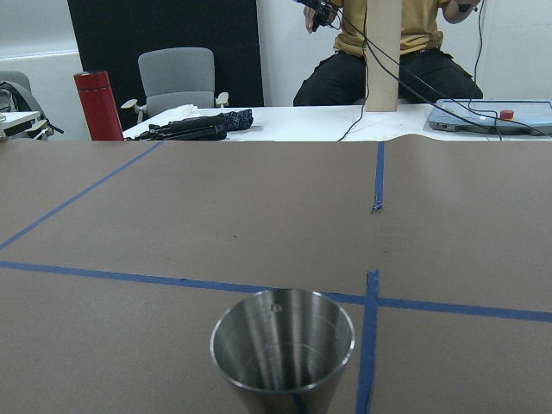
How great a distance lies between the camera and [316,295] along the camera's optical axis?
0.15 meters

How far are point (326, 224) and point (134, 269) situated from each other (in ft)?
0.65

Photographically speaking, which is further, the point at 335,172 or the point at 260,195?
the point at 335,172

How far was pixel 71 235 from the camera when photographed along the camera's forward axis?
45.6 centimetres

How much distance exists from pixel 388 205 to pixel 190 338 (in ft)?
0.88

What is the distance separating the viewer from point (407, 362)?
10.32 inches

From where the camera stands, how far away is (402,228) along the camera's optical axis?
412 millimetres

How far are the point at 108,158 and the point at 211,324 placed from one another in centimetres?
48.7

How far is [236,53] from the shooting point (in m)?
2.33

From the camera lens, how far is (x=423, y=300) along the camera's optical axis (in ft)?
1.03

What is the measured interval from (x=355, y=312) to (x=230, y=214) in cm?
21.1

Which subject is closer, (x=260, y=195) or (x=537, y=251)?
(x=537, y=251)

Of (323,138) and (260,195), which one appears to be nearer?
(260,195)

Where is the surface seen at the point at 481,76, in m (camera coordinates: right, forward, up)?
(1.145, 2.233, 0.742)

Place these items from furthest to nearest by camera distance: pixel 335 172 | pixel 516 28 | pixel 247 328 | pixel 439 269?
pixel 516 28 > pixel 335 172 > pixel 439 269 > pixel 247 328

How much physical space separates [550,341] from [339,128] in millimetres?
893

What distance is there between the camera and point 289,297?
15.4 cm

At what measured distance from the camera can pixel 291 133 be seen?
1.09 meters

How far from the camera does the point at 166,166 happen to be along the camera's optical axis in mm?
635

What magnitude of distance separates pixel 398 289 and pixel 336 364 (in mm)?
198

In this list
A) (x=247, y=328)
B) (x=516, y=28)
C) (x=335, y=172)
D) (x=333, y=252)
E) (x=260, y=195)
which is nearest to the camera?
(x=247, y=328)

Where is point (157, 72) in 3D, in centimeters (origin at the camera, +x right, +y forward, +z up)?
(-68.8, 231.6, 78.8)

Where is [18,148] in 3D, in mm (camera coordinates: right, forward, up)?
(-511, 792, 120)
